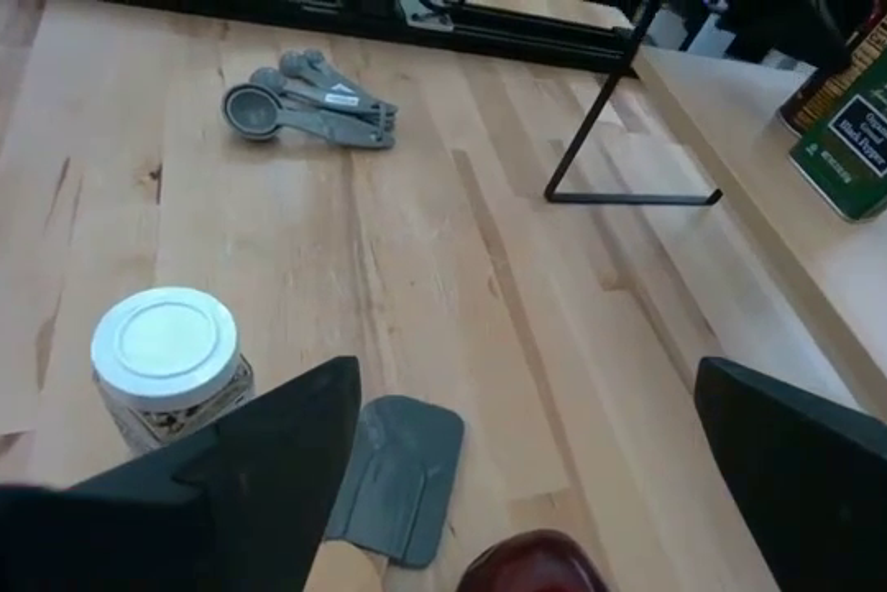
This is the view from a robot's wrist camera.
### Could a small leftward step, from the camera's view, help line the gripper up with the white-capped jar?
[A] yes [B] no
A

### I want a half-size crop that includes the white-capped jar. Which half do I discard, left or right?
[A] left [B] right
B

